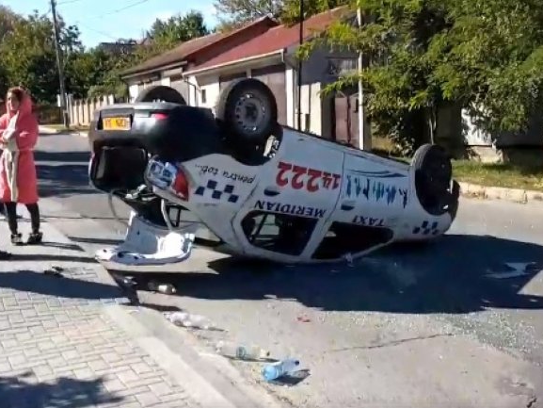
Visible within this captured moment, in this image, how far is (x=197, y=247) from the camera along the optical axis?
25.8 ft

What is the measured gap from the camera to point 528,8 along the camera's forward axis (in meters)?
13.4

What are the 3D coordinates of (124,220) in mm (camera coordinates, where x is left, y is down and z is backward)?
(1904, 220, -10454)

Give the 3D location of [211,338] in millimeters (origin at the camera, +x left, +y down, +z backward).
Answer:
(427, 954, -5726)

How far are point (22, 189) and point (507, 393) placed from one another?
5.78 meters

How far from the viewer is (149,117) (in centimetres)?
666

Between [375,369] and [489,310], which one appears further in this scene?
[489,310]

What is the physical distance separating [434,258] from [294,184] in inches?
80.0

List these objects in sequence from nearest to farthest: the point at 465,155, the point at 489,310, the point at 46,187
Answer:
the point at 489,310 < the point at 46,187 < the point at 465,155

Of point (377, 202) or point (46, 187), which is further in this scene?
point (46, 187)

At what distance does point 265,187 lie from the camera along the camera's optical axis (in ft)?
23.3

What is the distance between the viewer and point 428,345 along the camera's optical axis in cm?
556

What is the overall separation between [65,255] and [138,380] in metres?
3.82

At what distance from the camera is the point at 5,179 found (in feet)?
28.6

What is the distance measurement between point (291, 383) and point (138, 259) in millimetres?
2577

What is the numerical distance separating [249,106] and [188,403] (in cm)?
322

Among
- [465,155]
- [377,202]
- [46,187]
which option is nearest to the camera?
[377,202]

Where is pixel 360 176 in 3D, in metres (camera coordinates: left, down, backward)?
(-0.86, -0.26, -7.77)

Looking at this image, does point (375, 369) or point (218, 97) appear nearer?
point (375, 369)

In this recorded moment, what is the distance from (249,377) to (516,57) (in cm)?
1070

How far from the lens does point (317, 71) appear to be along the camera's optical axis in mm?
25129

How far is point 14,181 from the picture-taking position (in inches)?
339

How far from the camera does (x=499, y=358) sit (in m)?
5.29
